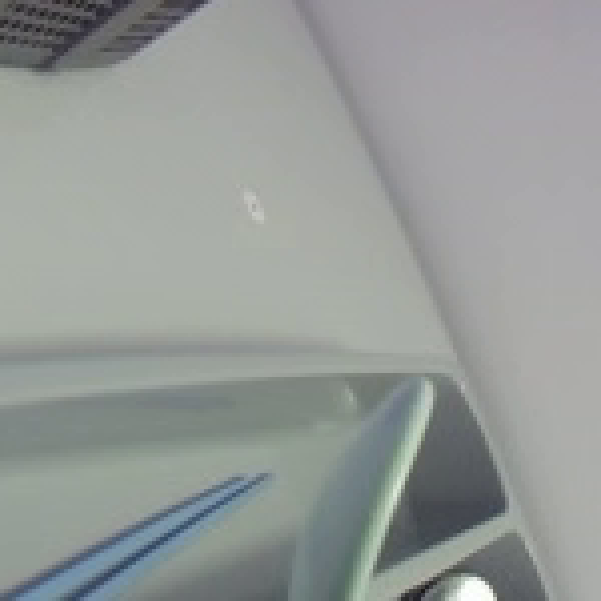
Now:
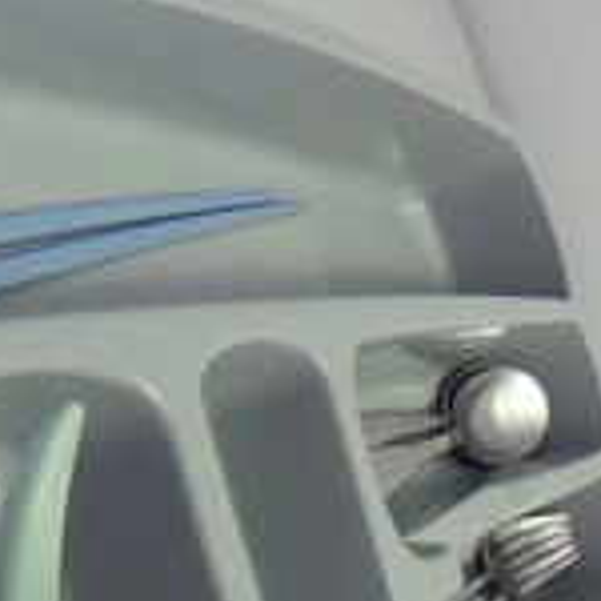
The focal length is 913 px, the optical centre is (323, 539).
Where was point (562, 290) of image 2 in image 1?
[502, 506]
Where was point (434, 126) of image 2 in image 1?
[376, 387]
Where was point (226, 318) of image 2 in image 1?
out of view
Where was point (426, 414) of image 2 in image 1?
out of view
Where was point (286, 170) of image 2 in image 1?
[254, 450]
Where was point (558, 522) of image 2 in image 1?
out of view
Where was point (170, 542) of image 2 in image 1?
out of view
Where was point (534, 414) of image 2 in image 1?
out of view
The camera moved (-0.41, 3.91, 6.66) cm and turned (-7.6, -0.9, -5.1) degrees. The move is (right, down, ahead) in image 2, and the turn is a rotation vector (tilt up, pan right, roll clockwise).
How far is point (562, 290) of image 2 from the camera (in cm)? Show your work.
In image 1: (502, 506)
Lens distortion: too large to triangulate
Depth by eye ≈ 37.9 cm
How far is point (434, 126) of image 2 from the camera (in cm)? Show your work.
In image 1: (376, 387)
Lens distortion: too large to triangulate
Depth by eye ≈ 31.4 cm
